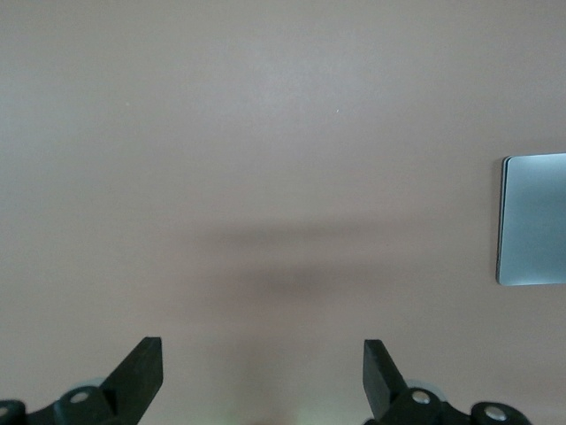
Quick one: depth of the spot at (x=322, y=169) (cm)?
54.3 centimetres
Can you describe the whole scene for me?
The camera looks at a plain, pale grey-beige surface with soft shadows across the middle. A flat, silvery blue-grey object with rounded corners is cut off by the right edge. Two black gripper fingers with metal screws reach in from the bottom left and bottom right.
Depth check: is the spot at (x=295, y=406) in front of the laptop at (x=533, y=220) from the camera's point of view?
nope
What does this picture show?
It shows a mostly bare, light-coloured surface with a flat metallic-looking object at the right edge and two dark gripper fingers at the bottom.
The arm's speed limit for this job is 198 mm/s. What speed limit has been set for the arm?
The arm's speed limit is 198 mm/s.
